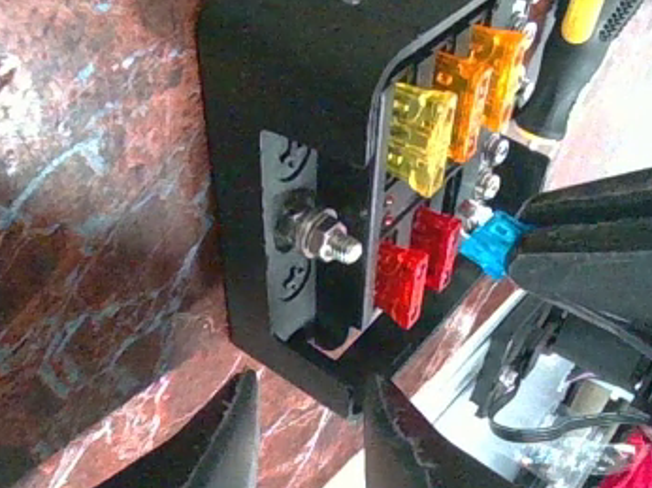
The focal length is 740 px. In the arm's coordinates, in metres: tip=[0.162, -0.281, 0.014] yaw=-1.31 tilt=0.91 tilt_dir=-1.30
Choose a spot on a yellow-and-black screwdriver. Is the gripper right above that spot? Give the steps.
Yellow-and-black screwdriver: at (594, 17)
Spot straight below the gripper: (222, 341)
Gap right in the picture ~ 0.152 m
Gap up in the picture ~ 0.011 m
Picture right, in the arm's axes = (cos(yaw), sin(yaw)) = (cos(-1.31), sin(-1.31)) = (0.258, -0.966)
Picture up, in the arm's axes = (-sin(yaw), cos(yaw)) = (0.966, 0.258)
Move = gap right * picture right + gap up * picture up = 0.152 * (0.258, -0.966) + 0.011 * (0.966, 0.258) = (0.050, -0.144) m
New position = tip + move = (0.162, -0.281) + (0.050, -0.144) = (0.212, -0.425) m
Length of the move = sqrt(0.050**2 + (-0.144)**2) = 0.152 m
Lined up (within 0.02 m)? 0.152 >= 0.02, so no
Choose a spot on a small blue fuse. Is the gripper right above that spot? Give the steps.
Small blue fuse: at (489, 247)
Spot straight below the gripper: (222, 341)
Gap right in the picture ~ 0.048 m
Gap up in the picture ~ 0.011 m
Picture right, in the arm's axes = (cos(yaw), sin(yaw)) = (cos(-1.31), sin(-1.31)) = (0.258, -0.966)
Picture up, in the arm's axes = (-sin(yaw), cos(yaw)) = (0.966, 0.258)
Move = gap right * picture right + gap up * picture up = 0.048 * (0.258, -0.966) + 0.011 * (0.966, 0.258) = (0.023, -0.044) m
New position = tip + move = (0.162, -0.281) + (0.023, -0.044) = (0.185, -0.325) m
Length of the move = sqrt(0.023**2 + (-0.044)**2) = 0.050 m
Lined up (within 0.02 m)? 0.050 >= 0.02, so no
